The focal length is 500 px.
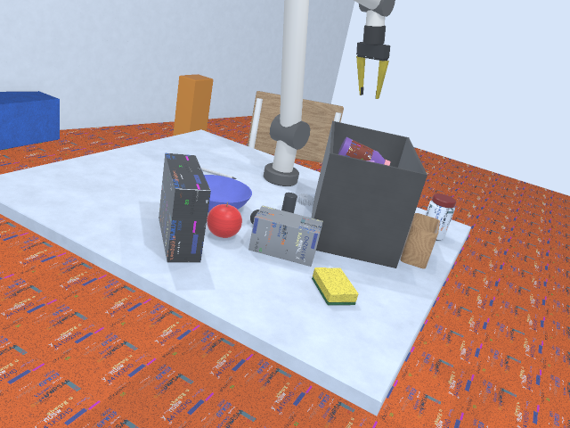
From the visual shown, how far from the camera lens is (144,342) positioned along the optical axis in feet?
6.14

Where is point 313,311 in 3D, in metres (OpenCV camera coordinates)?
(0.049, 0.172, 0.872)

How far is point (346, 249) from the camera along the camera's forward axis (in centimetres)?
107.5

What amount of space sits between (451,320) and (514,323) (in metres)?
0.37

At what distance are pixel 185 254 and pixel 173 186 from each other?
0.433 feet

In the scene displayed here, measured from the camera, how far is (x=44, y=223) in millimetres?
967

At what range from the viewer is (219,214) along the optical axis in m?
1.02

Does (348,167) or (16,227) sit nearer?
(348,167)

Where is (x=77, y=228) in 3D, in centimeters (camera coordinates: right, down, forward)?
(-40.6, 2.9, 97.3)

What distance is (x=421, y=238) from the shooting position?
1081 mm

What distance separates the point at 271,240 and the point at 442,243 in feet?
1.60

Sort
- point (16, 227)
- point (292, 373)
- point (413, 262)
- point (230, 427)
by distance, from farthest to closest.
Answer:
1. point (16, 227)
2. point (292, 373)
3. point (230, 427)
4. point (413, 262)

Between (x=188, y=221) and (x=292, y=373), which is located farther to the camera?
(x=292, y=373)

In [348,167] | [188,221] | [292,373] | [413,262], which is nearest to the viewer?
[188,221]

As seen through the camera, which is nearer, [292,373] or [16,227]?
[292,373]

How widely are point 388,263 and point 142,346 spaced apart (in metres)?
1.15

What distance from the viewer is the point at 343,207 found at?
103.8cm

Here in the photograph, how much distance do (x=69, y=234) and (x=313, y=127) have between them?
5.244 ft

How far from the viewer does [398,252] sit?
3.495 feet

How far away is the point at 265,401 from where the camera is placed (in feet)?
5.66

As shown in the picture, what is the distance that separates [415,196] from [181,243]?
477mm

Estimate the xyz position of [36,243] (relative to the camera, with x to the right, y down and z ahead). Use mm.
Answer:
(-1172, 140, 2334)

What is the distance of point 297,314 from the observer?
0.86 m
